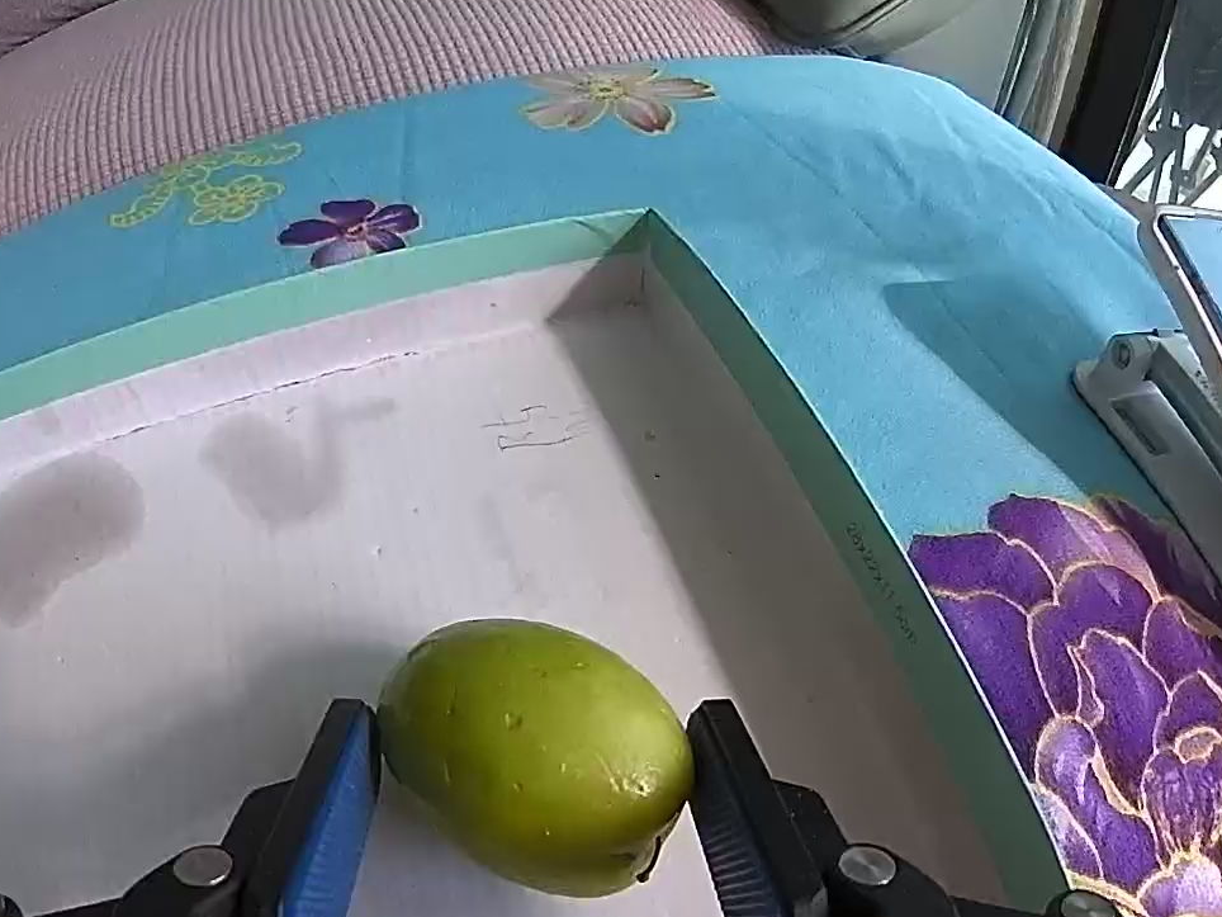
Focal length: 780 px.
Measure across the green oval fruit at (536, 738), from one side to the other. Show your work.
True size ≈ 3.6 cm
Edge pixels: (475, 860), (588, 638)
Apparent size = √((588 - 475)² + (860 - 638)²) = 249 px
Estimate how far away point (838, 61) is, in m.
0.33
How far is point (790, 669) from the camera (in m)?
0.14
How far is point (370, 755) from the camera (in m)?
0.12
